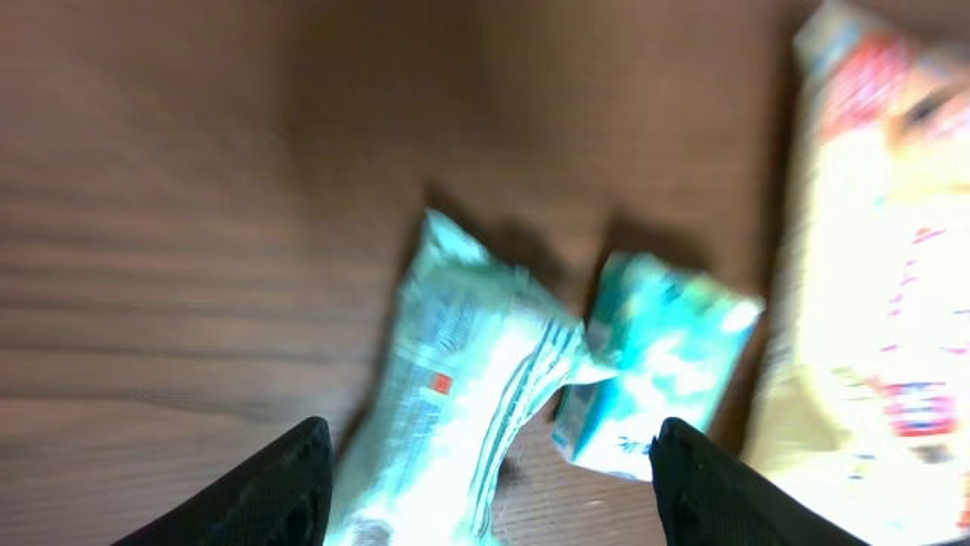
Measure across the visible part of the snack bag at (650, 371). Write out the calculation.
Actual size ≈ 7.4 cm
Edge pixels: (612, 473), (688, 275)
Apparent size = sqrt((688 - 612)^2 + (473 - 275)^2) = 212 px
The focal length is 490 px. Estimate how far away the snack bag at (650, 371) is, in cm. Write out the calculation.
Depth = focal length * actual size / apparent size = 490 * 7.4 / 212 = 17.1 cm
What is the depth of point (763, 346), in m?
0.216
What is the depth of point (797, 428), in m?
0.182
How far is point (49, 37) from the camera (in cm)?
13.8
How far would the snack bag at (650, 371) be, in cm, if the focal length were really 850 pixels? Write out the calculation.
Depth = focal length * actual size / apparent size = 850 * 7.4 / 212 = 29.7 cm
